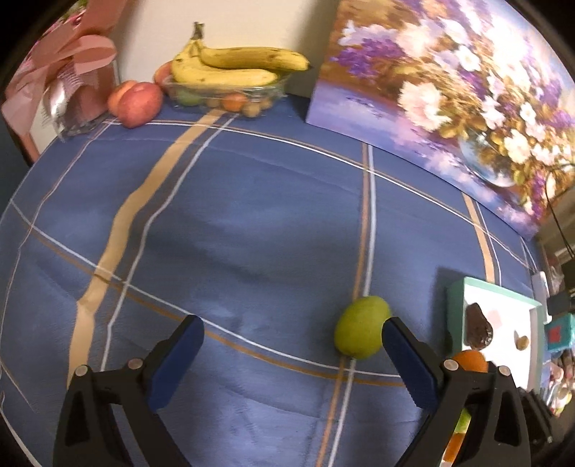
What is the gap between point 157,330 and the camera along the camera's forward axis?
0.139 metres

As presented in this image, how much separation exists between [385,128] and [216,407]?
0.368 meters

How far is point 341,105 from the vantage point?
0.808 feet

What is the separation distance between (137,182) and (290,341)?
0.222 metres

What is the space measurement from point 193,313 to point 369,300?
5.22 inches

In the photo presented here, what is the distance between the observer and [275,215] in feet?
0.647

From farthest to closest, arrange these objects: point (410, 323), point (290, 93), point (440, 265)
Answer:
point (290, 93) > point (440, 265) > point (410, 323)

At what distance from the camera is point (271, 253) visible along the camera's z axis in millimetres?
182

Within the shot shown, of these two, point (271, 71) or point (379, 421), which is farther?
point (271, 71)

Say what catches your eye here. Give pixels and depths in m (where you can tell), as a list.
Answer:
- green fruit (361,327): 0.137 m
- clear box (263,94)
- orange (469,361)
- pink wrapped gift (72,83)
- flower painting (449,93)

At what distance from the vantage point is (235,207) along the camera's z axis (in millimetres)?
194

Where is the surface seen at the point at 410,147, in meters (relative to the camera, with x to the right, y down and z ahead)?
(0.178, -0.156, 0.266)

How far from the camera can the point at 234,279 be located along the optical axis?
16.7 centimetres

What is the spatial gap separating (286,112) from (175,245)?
0.825 feet

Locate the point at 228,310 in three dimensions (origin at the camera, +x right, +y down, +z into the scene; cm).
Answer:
(-4.7, 4.3, 15.7)

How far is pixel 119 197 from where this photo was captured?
179 mm

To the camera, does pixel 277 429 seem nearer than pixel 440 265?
Yes

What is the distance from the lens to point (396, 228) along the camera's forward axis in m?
0.216
